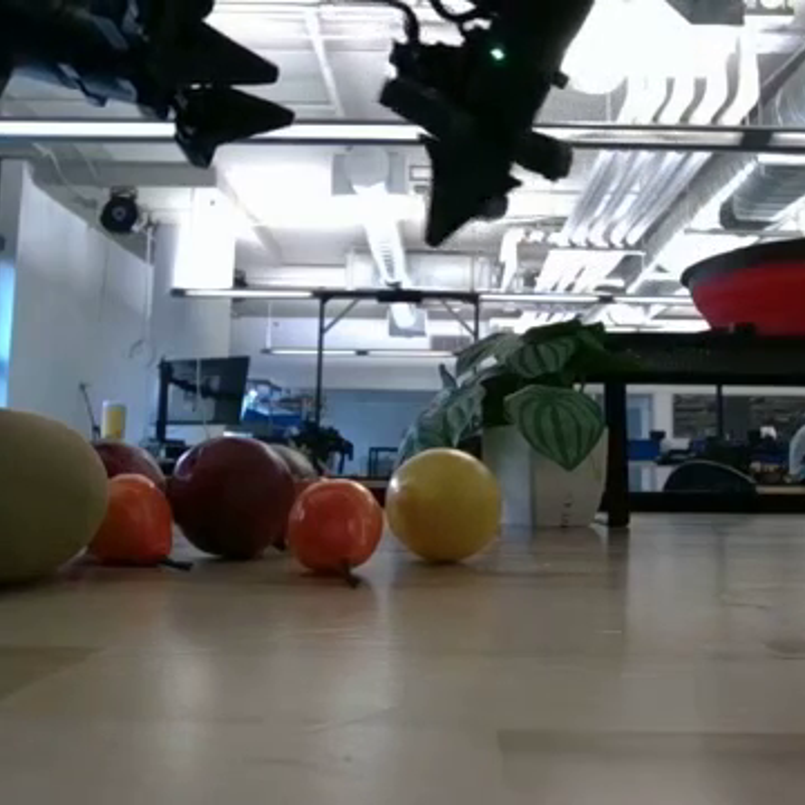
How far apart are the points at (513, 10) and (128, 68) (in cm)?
25.8
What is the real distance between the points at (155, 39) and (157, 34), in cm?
0.3
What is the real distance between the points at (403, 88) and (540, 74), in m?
0.10
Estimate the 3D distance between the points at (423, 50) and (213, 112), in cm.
16.8
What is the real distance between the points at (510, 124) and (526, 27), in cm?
5.8
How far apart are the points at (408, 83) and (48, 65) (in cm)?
26.3
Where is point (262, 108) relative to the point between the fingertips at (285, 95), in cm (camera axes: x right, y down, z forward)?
-2.2, -0.1, 2.7
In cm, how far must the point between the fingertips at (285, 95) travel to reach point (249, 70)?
3.7
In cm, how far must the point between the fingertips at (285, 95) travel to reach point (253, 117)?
3.9
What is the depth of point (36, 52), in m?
0.50
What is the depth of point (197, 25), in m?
0.47
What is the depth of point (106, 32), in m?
0.43
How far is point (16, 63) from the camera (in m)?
0.51
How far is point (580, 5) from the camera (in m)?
0.46
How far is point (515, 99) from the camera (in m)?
0.48
